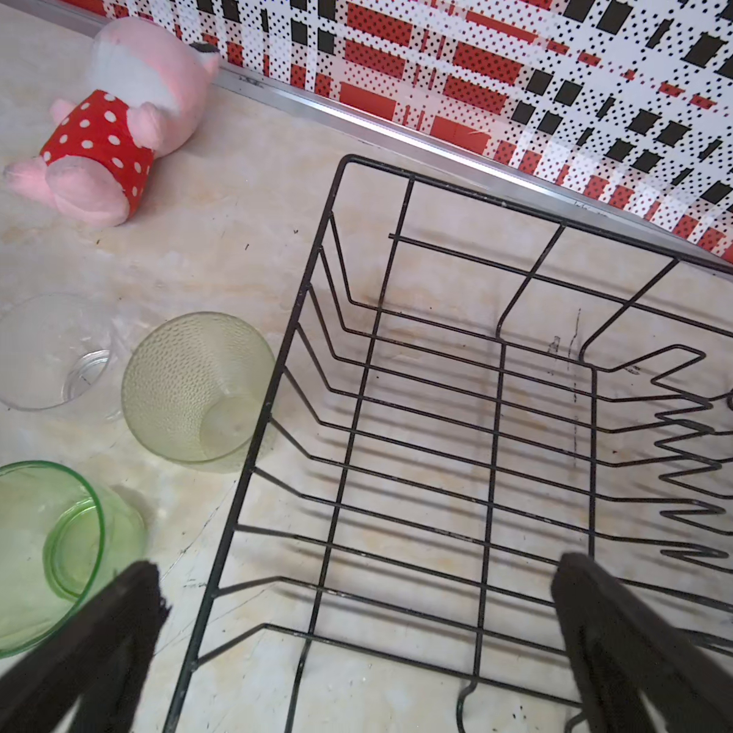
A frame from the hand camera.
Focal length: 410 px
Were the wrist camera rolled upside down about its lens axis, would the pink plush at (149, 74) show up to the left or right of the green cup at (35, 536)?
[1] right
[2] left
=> [2] left
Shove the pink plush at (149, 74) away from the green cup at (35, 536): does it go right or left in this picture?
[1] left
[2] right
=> [2] right
